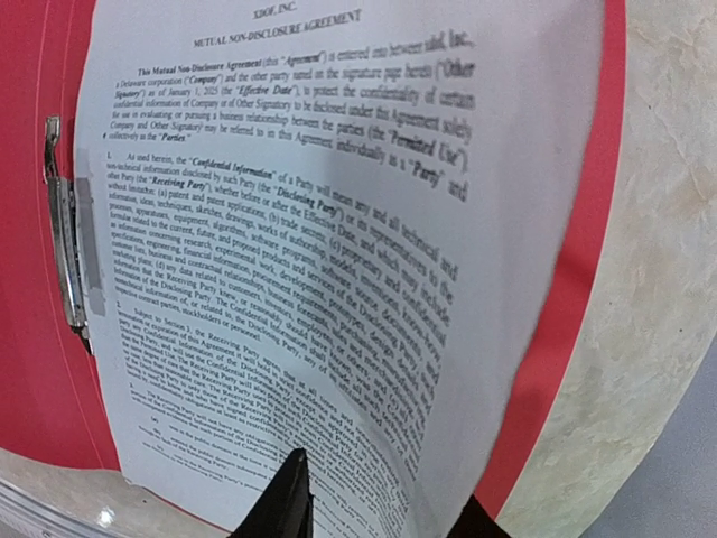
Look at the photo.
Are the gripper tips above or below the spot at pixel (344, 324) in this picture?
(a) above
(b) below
b
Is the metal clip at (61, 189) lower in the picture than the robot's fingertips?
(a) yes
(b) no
b
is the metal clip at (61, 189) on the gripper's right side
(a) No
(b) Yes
a
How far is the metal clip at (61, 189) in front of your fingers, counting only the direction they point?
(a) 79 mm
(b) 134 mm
a
